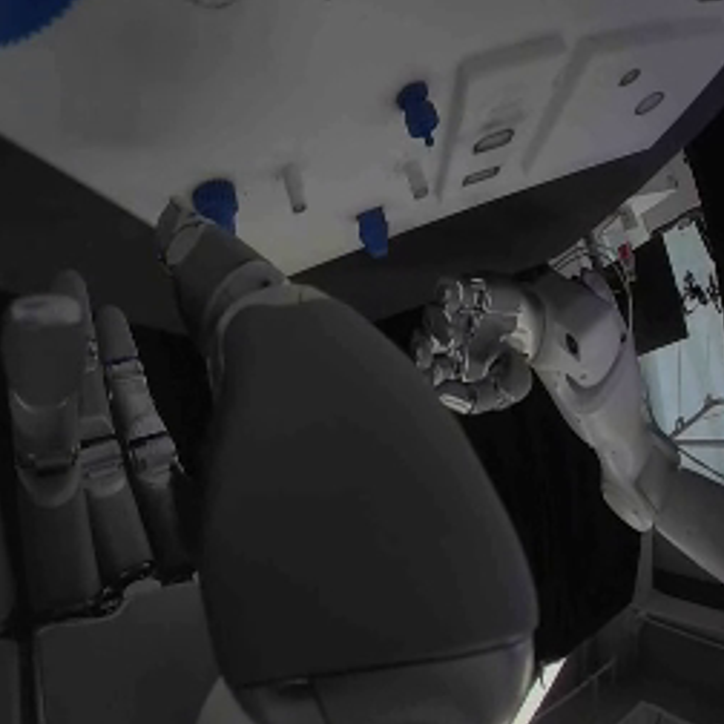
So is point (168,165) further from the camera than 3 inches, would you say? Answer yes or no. Yes
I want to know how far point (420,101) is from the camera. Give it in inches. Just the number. 6.2
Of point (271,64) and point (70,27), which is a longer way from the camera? point (271,64)
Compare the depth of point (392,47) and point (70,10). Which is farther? point (392,47)
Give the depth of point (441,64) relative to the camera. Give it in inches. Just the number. 5.9
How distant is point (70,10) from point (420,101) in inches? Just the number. 5.4
